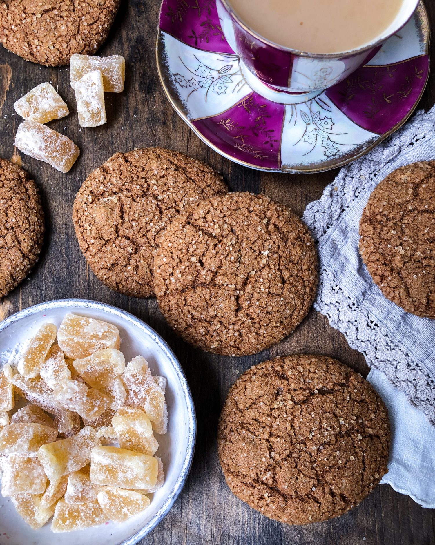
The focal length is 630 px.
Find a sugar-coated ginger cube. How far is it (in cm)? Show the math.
Pixel: (145, 392)
Edge pixels: (130, 361), (165, 433)
Size in pixels = √((165 - 130)² + (433 - 361)²) = 80 px
Physical size ≈ 3.8 cm
Distance from the camera = focal length × physical size / size in pixels = 630 × 3.8 / 80 = 29.9 cm
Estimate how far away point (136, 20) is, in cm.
35.0
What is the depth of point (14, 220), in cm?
33.1
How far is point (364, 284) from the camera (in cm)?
33.1
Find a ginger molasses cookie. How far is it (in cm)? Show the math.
Pixel: (303, 438)
Edge pixels: (217, 435), (388, 441)
Size in pixels = √((388 - 217)² + (441 - 435)²) = 171 px
Physical size ≈ 8.5 cm
Distance from the camera = focal length × physical size / size in pixels = 630 × 8.5 / 171 = 31.3 cm
